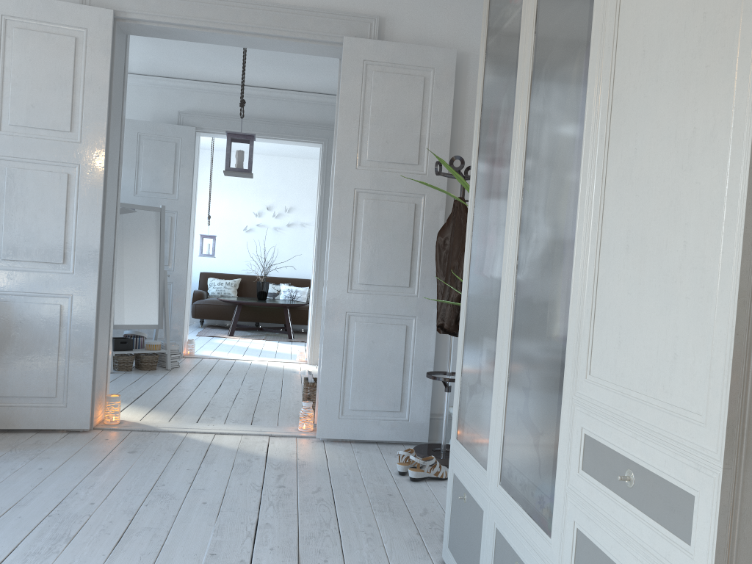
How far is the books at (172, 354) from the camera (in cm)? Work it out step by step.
Edges: (158, 355), (181, 353)
True size ≈ 21.6 cm
Size in pixels = √((181 - 158)² + (355 - 353)²) = 23 px
Focal length ≈ 650 px
Distance = focal length · true size / size in pixels = 650 · 21.6 / 23 = 610.4 cm
